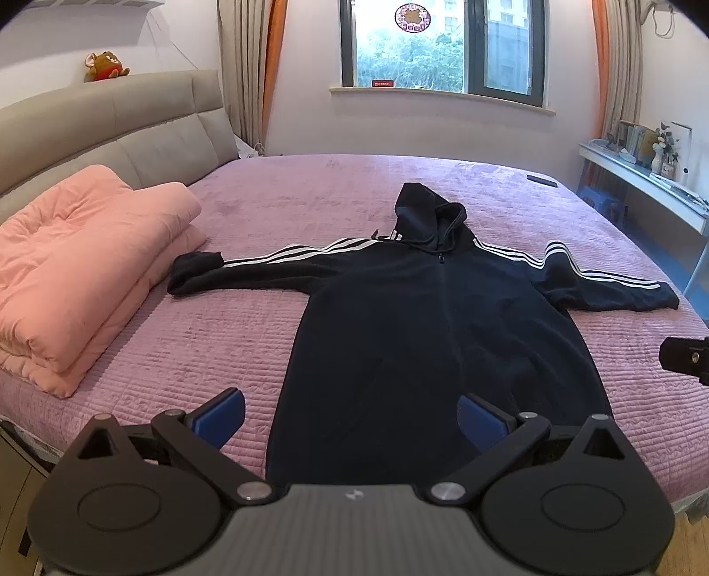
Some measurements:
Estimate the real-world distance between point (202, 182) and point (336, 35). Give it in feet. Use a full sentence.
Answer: In the real scene, point (202, 182) and point (336, 35) are separated by 4.9 feet, point to point.
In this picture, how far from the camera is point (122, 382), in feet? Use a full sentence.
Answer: From the lens, point (122, 382) is about 1.5 feet away.
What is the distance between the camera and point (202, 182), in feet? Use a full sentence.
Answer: The range from the camera to point (202, 182) is 4.6 feet.
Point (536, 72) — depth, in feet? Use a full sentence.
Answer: The camera sees point (536, 72) at a depth of 5.5 feet.
